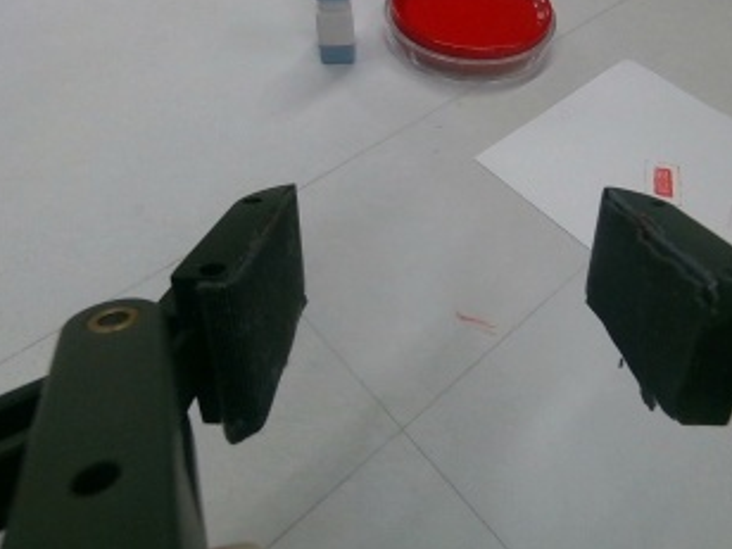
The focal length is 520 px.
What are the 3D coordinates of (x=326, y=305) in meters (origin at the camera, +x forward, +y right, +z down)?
(0.168, -0.012, 0.010)

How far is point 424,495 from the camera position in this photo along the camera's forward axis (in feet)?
0.45

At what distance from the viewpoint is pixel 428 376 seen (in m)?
0.15

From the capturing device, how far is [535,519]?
0.13 m

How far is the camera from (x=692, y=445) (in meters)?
0.14

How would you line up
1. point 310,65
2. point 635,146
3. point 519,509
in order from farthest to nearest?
point 310,65 → point 635,146 → point 519,509

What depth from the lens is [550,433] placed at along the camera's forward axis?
5.62 inches

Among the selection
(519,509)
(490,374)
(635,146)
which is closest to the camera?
(519,509)

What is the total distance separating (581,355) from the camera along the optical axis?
0.508 ft

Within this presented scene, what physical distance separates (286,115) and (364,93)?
3.5 cm

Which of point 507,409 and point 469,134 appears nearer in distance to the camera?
point 507,409

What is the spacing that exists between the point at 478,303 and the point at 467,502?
0.06 meters

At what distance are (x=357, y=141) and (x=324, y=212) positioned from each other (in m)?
0.04

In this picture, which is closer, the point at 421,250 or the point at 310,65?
the point at 421,250

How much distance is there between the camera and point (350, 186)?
0.20 meters

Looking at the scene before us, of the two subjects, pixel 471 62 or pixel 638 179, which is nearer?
pixel 638 179

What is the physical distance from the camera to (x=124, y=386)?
0.07m

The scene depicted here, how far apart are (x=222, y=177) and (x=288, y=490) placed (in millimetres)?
116

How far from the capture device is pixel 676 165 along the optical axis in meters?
0.20

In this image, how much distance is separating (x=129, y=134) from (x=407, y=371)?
14.8 cm

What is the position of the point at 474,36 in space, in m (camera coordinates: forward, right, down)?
(0.223, 0.048, -0.105)

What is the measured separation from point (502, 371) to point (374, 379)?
3.9cm

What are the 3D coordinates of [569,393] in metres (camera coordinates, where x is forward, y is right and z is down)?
(0.149, 0.061, 0.035)
